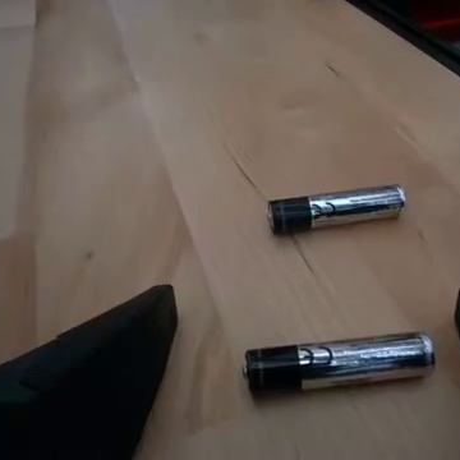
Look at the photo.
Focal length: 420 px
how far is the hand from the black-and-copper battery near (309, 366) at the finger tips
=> That's about 0.020 metres.
